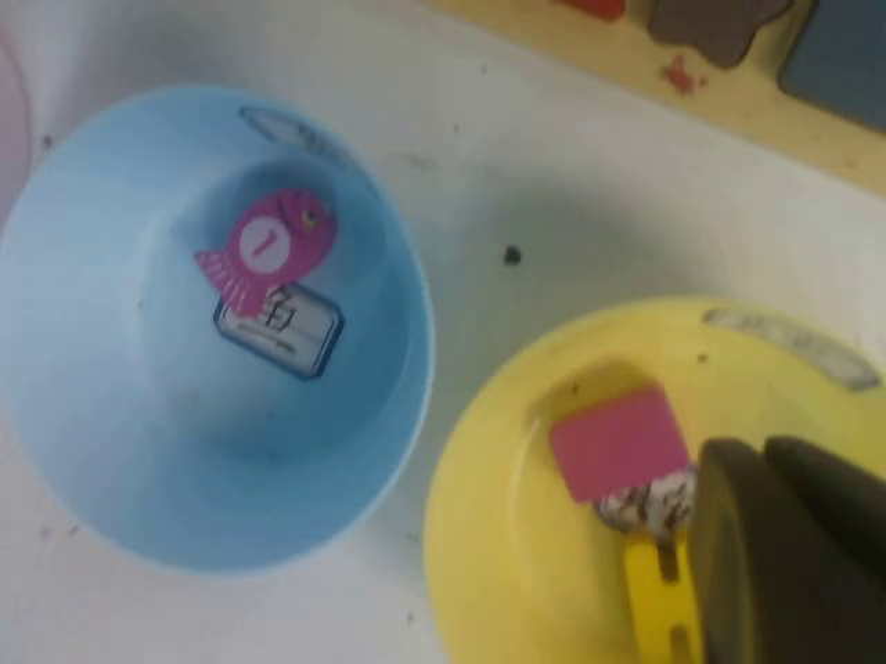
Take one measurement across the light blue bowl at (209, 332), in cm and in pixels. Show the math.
Physical size ≈ 12.3 cm
Edges: (217, 89), (217, 570)
Size in the image = 570 - 89 = 481 px
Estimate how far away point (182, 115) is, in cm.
22.0
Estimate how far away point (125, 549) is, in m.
0.219
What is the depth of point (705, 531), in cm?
11.2
